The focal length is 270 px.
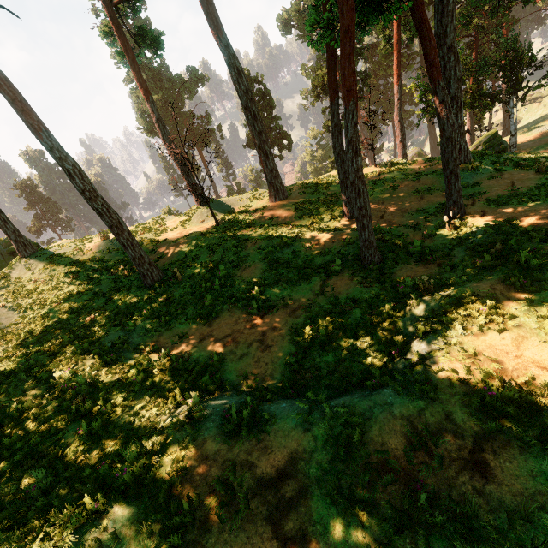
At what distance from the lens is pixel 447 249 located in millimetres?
11047

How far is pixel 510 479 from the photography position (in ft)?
13.9

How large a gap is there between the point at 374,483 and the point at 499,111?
355 feet

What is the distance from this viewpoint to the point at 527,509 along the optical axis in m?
3.93

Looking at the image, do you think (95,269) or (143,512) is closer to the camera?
(143,512)

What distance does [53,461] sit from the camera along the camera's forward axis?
251 inches

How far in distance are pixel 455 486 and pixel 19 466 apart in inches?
362

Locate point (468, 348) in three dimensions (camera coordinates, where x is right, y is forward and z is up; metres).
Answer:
(4.34, 6.11, -1.67)

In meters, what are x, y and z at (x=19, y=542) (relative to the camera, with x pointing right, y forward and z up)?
(-4.61, 4.96, -4.86)

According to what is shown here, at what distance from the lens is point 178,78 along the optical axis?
47.2m

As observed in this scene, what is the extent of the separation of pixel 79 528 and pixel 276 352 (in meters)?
6.04

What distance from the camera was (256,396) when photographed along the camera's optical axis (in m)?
7.45

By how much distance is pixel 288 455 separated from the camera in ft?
17.1

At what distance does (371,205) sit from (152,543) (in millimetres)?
17464

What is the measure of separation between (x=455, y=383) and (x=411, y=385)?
825 millimetres

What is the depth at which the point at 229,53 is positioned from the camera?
16.5m

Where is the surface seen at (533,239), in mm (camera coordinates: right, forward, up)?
(8062, 8500, 1076)

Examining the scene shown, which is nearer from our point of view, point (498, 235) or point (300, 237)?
point (498, 235)

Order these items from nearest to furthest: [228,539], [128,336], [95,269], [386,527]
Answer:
[386,527]
[228,539]
[128,336]
[95,269]

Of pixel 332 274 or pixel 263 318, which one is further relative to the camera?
pixel 332 274

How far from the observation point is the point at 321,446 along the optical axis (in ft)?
17.2

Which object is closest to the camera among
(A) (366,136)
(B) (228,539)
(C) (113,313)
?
(B) (228,539)

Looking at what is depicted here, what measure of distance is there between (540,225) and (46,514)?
1611 centimetres
